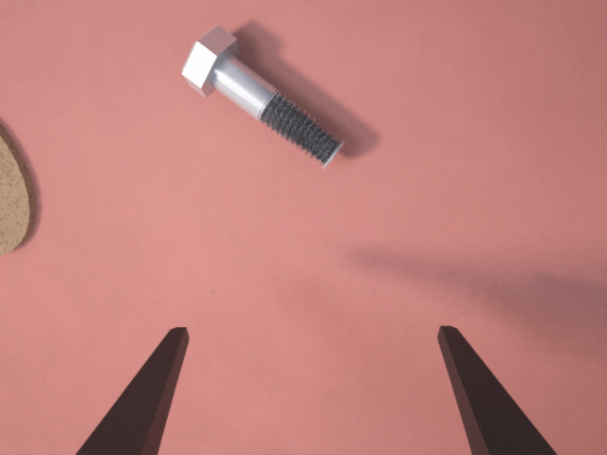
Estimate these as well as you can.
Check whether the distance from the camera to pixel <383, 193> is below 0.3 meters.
yes
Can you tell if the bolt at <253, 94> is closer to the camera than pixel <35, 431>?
yes
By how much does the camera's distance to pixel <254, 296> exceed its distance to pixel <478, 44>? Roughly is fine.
About 0.06 meters further away.
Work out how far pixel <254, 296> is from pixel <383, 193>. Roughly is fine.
They're about 0.07 meters apart.
